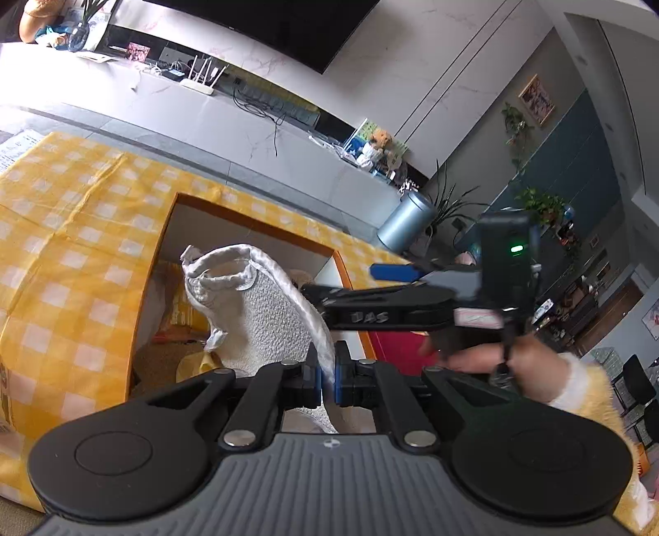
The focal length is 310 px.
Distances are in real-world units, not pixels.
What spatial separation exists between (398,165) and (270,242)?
1872mm

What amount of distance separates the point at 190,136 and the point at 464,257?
2.18 metres

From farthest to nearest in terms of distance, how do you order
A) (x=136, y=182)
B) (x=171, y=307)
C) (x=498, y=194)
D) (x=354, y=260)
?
(x=498, y=194)
(x=354, y=260)
(x=136, y=182)
(x=171, y=307)

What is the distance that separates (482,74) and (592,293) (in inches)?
173.53

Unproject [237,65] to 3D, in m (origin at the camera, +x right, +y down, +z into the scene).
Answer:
(-0.533, -1.190, 1.389)

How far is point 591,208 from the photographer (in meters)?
2.83

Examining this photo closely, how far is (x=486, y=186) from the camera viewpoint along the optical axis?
93.36 inches

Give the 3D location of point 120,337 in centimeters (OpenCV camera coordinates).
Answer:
(-20.5, 6.0, 24.4)

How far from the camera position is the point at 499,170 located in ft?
7.48

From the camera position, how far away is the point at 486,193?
242.9 centimetres

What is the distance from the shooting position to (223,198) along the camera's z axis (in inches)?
20.65

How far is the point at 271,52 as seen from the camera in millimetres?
1377

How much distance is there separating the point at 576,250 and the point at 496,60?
260.6 centimetres

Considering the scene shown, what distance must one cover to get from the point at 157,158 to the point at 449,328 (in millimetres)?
1444

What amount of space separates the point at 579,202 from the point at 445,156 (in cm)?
221.1

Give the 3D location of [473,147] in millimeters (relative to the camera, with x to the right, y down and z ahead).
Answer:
(1121, -1005, 2093)

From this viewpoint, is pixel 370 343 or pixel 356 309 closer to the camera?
pixel 356 309

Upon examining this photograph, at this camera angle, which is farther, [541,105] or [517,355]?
[541,105]

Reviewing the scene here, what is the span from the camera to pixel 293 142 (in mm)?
1575

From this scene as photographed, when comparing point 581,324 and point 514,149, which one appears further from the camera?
point 581,324

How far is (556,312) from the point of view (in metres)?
3.88

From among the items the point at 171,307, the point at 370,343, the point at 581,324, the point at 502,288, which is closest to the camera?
the point at 502,288

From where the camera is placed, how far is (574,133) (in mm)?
2055
